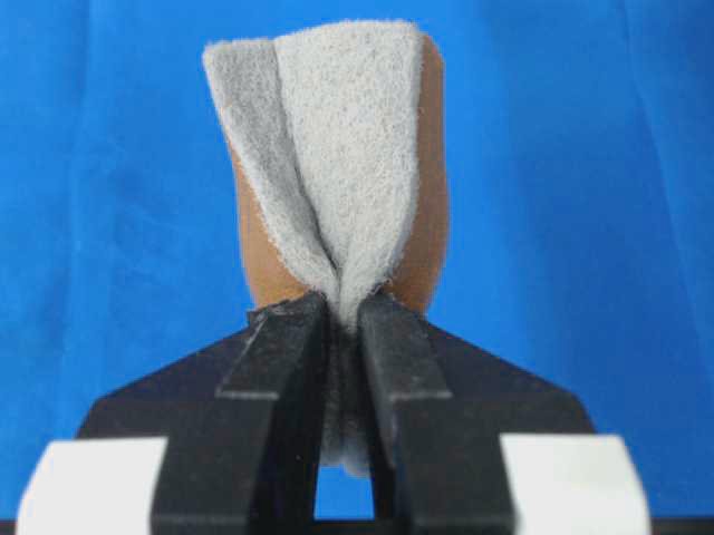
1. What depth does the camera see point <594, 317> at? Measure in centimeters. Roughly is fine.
33 cm
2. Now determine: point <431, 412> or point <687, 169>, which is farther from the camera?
point <687, 169>
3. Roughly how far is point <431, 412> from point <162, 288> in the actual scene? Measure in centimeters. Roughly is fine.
26 cm
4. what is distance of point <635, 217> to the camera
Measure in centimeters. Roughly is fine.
35 cm
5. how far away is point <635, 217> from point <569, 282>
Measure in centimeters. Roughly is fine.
5 cm
